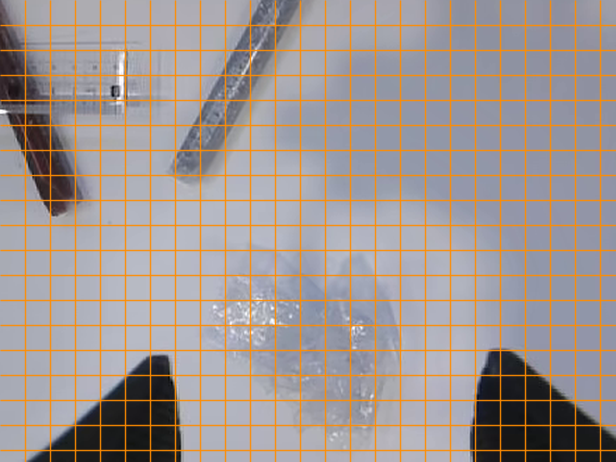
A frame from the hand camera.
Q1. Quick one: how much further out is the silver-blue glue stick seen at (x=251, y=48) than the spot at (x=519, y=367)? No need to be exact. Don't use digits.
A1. nineteen centimetres

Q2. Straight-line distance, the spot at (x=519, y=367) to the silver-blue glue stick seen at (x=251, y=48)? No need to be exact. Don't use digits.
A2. twenty-two centimetres

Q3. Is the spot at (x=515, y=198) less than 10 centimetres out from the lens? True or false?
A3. false

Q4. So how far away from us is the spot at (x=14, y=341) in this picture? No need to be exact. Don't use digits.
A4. thirty-four centimetres

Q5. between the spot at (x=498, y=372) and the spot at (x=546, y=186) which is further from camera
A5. the spot at (x=546, y=186)

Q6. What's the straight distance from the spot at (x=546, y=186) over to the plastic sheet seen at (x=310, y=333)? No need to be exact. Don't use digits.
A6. twelve centimetres

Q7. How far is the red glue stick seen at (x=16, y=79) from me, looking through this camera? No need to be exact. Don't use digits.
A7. thirty-two centimetres

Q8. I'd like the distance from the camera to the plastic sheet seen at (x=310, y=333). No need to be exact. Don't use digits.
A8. thirty centimetres

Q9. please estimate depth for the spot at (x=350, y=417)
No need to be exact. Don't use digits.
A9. thirty centimetres

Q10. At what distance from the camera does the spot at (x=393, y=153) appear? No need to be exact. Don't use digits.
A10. thirty centimetres

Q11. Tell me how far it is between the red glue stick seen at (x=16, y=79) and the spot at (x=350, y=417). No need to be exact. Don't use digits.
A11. twenty-two centimetres

